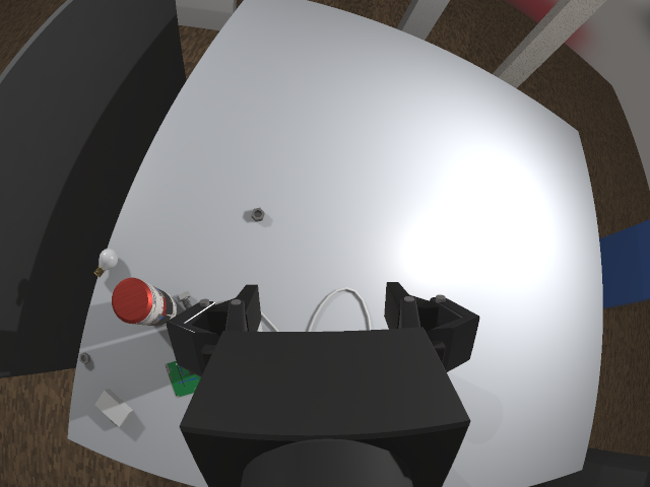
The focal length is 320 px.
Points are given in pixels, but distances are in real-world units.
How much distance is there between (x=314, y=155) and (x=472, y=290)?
39.2cm

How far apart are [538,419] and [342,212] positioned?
24.72 inches

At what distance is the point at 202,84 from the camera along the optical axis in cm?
55.6

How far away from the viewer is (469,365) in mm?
522

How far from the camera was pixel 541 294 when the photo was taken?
23.92 inches

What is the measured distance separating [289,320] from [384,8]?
2.71 meters

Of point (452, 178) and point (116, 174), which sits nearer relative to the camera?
point (452, 178)

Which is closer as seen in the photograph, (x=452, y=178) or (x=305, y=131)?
(x=305, y=131)

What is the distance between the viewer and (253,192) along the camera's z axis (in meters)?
0.52

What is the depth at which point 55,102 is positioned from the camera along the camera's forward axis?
1.465ft

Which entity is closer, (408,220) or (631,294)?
(408,220)

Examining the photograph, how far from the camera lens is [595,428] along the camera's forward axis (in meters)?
1.55

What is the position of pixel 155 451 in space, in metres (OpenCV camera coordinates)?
(-0.259, 0.319, 0.370)

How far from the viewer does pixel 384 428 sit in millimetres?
64

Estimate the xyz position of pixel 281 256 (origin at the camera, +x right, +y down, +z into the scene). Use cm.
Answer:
(-6.8, 2.0, 50.1)

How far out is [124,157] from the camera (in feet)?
2.74

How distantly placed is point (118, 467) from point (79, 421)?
3.492ft
